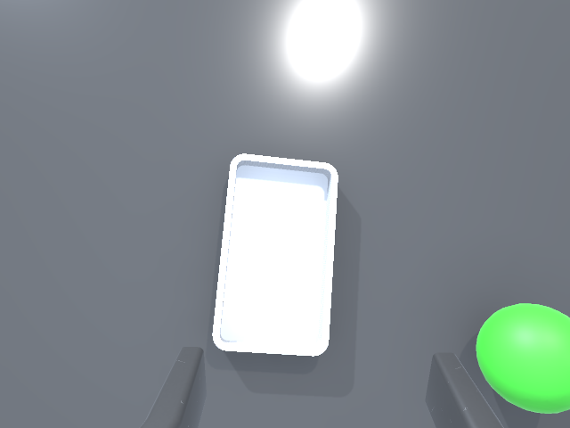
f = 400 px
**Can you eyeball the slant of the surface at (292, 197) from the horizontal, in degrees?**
0

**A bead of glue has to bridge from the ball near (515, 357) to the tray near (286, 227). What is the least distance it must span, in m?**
0.064

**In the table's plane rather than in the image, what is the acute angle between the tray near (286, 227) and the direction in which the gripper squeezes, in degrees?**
87

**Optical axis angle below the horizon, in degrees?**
79

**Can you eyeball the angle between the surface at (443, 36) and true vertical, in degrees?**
90

